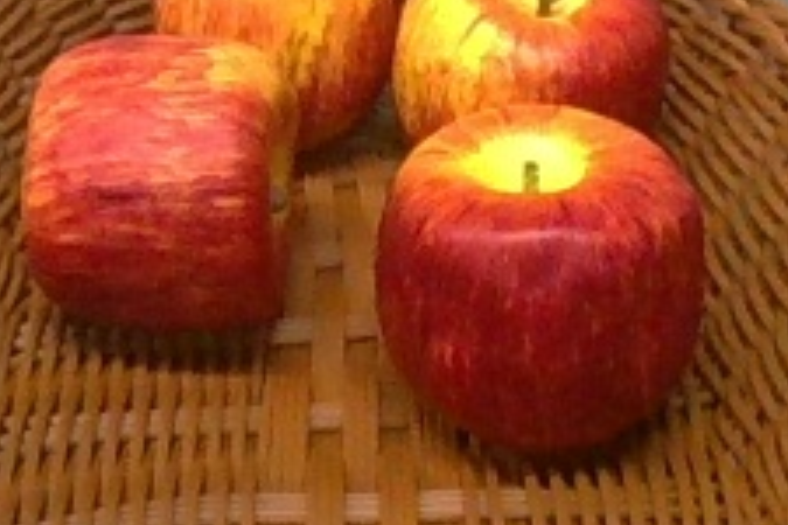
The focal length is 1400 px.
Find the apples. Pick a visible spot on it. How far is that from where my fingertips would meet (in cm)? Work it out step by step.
Where the fingertips would meet: at (433, 433), depth ~ 10.2 cm
Apples: at (541, 271), depth ~ 26.0 cm
Forward = object depth - fingertip depth = 26.0 - 10.2 = 15.8 cm
Right of the fingertips ~ 3.4 cm
Down from the fingertips ~ 0.3 cm
Total distance = sqrt(forward**2 + right**2 + down**2) = sqrt(15.8**2 + 3.4**2 + 0.3**2) = 16.2 cm
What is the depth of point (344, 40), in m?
0.367
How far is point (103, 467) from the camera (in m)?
0.293
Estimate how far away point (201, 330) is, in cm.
33.3
